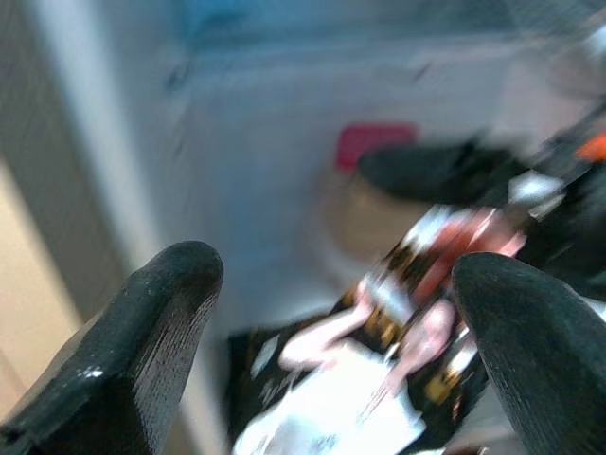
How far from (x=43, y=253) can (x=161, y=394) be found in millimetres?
71

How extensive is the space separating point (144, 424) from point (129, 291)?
23mm

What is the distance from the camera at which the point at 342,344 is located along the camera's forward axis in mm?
182

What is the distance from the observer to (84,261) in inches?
4.60

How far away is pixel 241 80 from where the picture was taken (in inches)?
11.86

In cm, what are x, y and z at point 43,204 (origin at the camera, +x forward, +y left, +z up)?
(10.5, 7.2, 0.7)

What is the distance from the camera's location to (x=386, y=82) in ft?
1.07

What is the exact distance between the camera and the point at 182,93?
252mm

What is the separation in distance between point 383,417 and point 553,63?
33.4 cm

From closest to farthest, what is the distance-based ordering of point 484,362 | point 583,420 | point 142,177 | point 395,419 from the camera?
point 583,420 < point 484,362 < point 142,177 < point 395,419

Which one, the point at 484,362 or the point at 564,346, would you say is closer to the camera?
the point at 564,346

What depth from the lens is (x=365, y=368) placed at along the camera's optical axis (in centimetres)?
17.7

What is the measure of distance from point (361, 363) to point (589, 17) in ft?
1.14

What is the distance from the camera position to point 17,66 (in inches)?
3.49

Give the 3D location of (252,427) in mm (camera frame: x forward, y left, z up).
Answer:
(188, 26, -98)

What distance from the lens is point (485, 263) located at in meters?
0.09

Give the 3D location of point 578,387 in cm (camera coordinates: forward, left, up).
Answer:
(5.9, -4.3, -2.5)

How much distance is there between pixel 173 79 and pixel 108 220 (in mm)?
136

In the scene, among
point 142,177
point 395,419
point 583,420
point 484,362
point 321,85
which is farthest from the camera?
point 321,85

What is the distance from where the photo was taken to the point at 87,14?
96mm

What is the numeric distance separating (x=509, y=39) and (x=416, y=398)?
0.33 metres

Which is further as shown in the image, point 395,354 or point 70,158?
point 395,354
